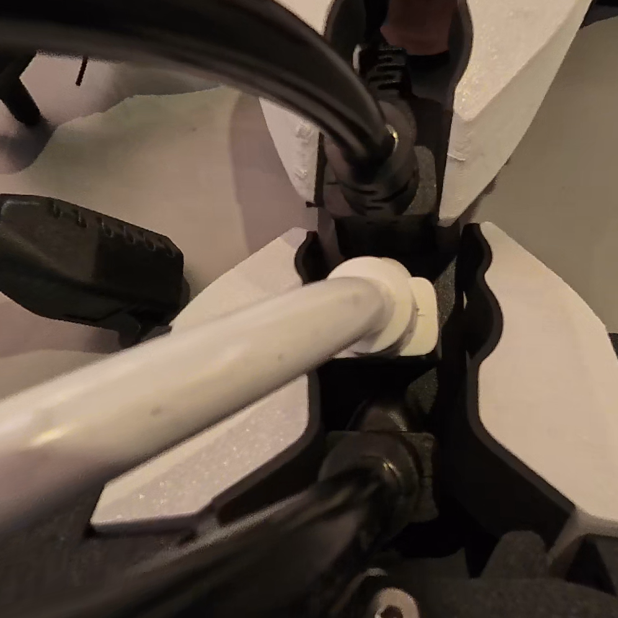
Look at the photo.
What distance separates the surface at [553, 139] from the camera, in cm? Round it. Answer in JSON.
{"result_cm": 18}
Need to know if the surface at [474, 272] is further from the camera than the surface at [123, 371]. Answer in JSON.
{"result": true}
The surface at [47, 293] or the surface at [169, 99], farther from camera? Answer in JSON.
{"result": "surface at [169, 99]"}
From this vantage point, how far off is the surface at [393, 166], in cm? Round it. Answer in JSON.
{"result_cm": 8}
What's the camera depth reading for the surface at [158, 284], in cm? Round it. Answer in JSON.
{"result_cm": 15}
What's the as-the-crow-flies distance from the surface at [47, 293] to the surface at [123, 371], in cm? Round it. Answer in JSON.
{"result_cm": 10}
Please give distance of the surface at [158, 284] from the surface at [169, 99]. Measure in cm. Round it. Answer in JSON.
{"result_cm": 9}
